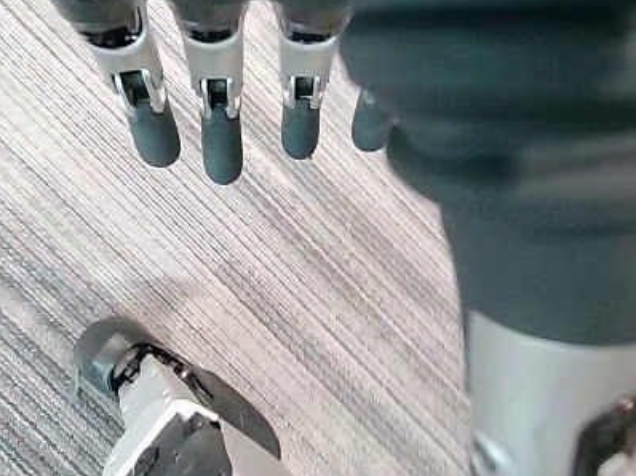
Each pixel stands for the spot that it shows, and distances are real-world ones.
Operator: How far is it from point (x=103, y=61) over to point (x=536, y=404)? A rough figure will do.
Robot: 119 millimetres
Operator: What depth does the camera see point (x=550, y=368) at? A rough figure will do.
Robot: 65 millimetres
Operator: So how far away from us is point (x=593, y=305) in this picture? A rough figure will do.
Robot: 60 millimetres
Operator: please estimate depth for point (x=103, y=61)
A rough figure will do.
Robot: 119 millimetres
Operator: Find the distance between point (x=159, y=240) and the camera. A rough figure will do.
Robot: 410 millimetres
Operator: Depth reading at point (x=366, y=323)? A rough figure will do.
Robot: 459 millimetres
Operator: Checking: how far is point (x=529, y=409) from my camera right now? A rough figure will do.
Robot: 69 millimetres
